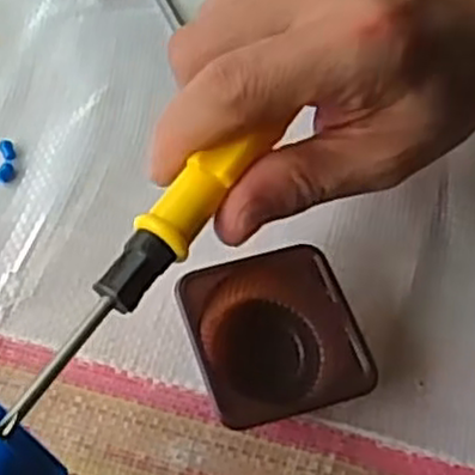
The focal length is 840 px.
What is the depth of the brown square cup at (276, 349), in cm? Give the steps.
Edge pixels: (248, 256), (299, 416)
Physical size: about 5.7 cm
Size in the image = sqrt((299 - 248)^2 + (416 - 256)^2) = 168 px
Distance from the camera = focal length * physical size / size in the image = 840 * 5.7 / 168 = 28.5 cm
